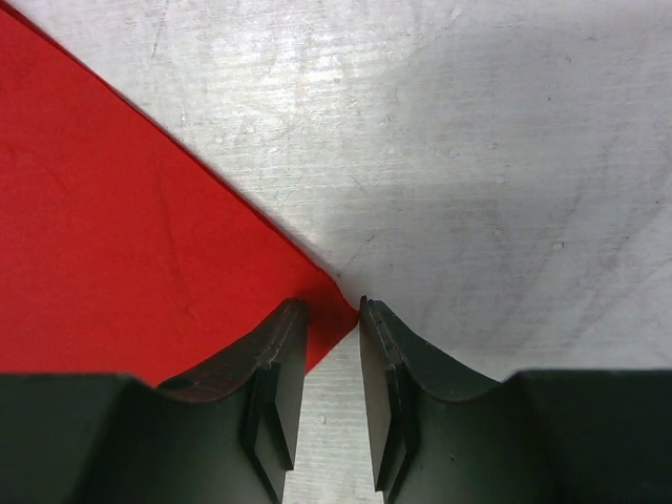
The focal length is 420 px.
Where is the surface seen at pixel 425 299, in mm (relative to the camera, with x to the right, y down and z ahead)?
(33, 18, 150)

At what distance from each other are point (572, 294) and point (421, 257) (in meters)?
0.052

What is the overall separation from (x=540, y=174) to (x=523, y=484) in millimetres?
115

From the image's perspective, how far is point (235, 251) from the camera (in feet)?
0.508

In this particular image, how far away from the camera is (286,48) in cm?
12.9

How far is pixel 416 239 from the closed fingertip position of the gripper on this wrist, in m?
0.039

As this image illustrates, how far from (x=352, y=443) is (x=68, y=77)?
7.07 inches

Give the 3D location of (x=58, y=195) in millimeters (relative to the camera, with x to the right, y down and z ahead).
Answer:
(-108, -21, 160)

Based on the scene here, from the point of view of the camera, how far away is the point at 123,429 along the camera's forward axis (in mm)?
31

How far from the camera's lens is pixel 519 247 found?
0.137 metres

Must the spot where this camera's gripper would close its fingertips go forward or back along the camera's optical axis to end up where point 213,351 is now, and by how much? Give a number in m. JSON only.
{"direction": "forward", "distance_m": 0.024}

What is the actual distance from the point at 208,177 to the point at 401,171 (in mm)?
68

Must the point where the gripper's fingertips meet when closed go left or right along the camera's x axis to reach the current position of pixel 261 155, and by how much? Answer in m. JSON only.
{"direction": "left", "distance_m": 0.022}

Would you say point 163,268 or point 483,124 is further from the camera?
point 163,268

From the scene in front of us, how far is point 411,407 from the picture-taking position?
60mm

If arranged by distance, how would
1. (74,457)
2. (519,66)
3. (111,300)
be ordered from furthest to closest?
(111,300) → (519,66) → (74,457)

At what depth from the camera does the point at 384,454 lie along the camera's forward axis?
88 millimetres

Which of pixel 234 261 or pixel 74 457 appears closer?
pixel 74 457

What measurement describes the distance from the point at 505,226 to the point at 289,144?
0.252 ft

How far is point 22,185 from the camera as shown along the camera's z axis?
6.35 inches

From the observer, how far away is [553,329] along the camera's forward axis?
14.5 centimetres

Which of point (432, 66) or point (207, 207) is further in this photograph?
point (207, 207)

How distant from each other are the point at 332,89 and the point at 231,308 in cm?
9.0

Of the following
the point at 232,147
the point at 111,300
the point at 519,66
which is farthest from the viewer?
the point at 111,300

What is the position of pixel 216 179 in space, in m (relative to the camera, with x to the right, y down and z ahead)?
(-0.042, -0.026, 0.148)

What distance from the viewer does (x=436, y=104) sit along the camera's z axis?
12.7 cm

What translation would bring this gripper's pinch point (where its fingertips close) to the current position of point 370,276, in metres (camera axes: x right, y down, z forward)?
(0.016, -0.009, 0.001)
